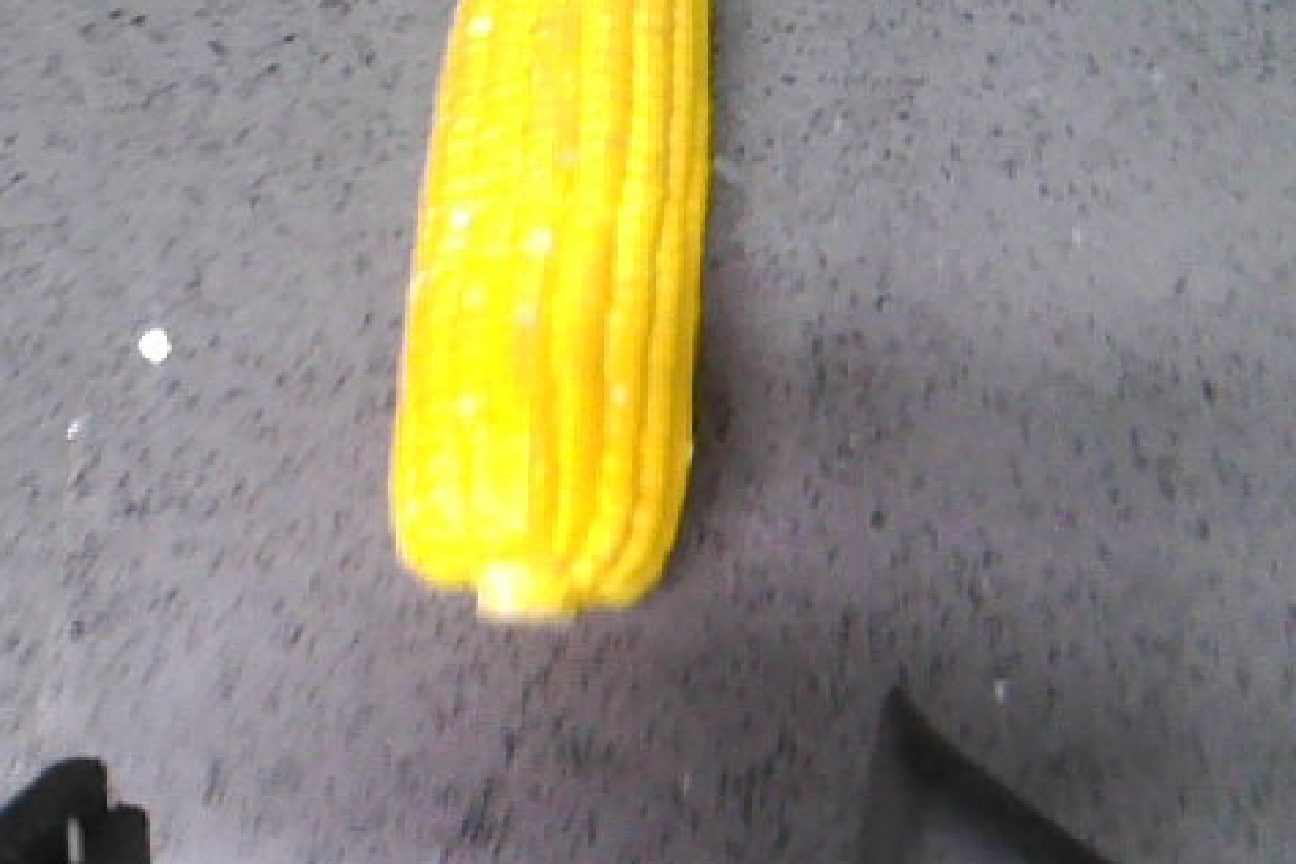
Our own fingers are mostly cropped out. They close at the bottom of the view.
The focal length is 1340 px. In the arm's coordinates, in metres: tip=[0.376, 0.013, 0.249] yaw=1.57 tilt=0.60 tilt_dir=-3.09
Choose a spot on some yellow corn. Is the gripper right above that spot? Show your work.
Yellow corn: at (542, 436)
Where the gripper would land: (526, 825)
Offset right in the image ≈ 0.005 m
Offset up in the image ≈ 0.060 m
Image right, in the arm's axes = (cos(yaw), sin(yaw)) = (cos(1.57), sin(1.57)) = (0.001, 1.000)
Image up, in the arm's axes = (-sin(yaw), cos(yaw)) = (-1.000, 0.001)
Move = offset right · image right + offset up · image up = 0.005 · (0.001, 1.000) + 0.060 · (-1.000, 0.001) = (-0.060, 0.005) m
Goal = tip + move = (0.376, 0.013) + (-0.060, 0.005) = (0.316, 0.018) m
Length of the move = √((-0.060)² + 0.005²) = 0.060 m
Lined up (within 0.02 m)? 0.060 ≥ 0.02, so no
